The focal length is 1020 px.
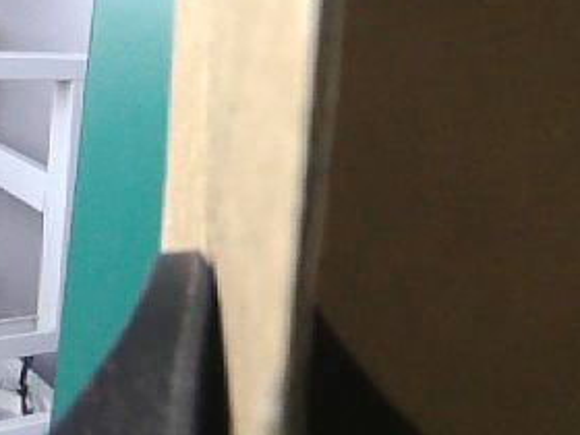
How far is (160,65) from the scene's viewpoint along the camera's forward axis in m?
0.537

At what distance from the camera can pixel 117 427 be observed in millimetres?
83

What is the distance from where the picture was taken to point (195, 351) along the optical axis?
0.096 metres

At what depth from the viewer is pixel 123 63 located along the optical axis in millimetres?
576

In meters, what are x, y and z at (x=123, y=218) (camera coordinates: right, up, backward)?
(-0.094, -0.001, -0.582)

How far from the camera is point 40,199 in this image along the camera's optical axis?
9.031 ft

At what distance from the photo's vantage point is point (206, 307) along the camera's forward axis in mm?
104

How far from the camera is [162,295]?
0.105 metres

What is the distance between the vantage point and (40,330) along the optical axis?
2653mm

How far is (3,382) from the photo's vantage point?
296.1cm

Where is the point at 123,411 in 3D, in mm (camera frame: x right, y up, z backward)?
(-14, -15, -86)
